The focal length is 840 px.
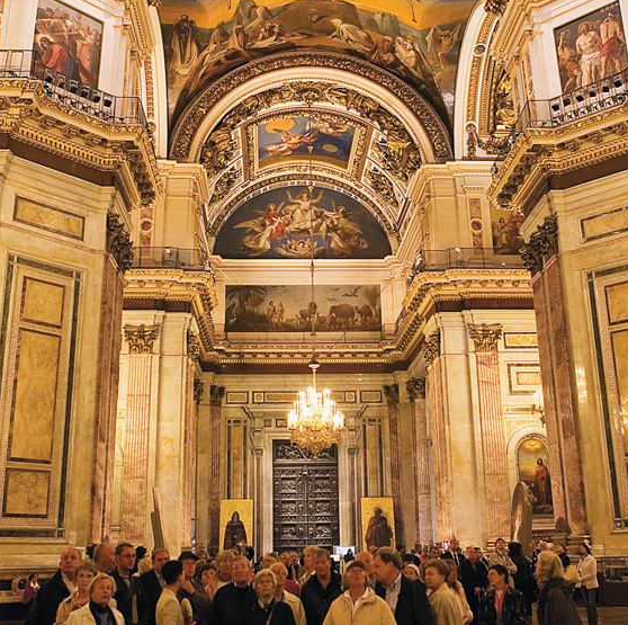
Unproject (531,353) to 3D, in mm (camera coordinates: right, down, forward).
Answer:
(5009, 932, 19232)

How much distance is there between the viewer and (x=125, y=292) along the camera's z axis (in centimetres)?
1857

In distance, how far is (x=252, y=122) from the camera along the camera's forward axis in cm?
2337

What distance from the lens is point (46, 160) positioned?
39.4 feet

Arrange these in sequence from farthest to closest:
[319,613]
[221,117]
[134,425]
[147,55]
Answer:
[221,117]
[134,425]
[147,55]
[319,613]

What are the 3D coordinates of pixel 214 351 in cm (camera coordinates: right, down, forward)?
(-308, 122, 2580)

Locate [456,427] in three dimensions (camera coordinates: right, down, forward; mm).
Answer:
(3182, 2565, 18694)

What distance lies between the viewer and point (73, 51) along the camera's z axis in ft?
41.6

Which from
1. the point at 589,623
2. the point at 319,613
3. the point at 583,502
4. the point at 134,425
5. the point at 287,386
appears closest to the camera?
the point at 319,613

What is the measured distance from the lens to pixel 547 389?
521 inches

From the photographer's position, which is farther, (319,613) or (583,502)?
(583,502)

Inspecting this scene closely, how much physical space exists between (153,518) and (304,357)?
14.1m

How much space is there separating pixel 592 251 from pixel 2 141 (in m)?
8.62

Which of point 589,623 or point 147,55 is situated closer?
point 589,623

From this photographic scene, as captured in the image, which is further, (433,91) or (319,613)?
(433,91)

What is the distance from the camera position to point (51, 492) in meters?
11.2

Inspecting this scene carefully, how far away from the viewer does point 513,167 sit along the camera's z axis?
13567 mm

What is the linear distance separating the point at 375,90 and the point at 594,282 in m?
10.8

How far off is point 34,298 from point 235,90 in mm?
11124

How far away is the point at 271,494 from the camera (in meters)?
26.3

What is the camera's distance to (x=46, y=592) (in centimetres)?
580

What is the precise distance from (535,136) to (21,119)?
7527 mm

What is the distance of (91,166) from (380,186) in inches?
588
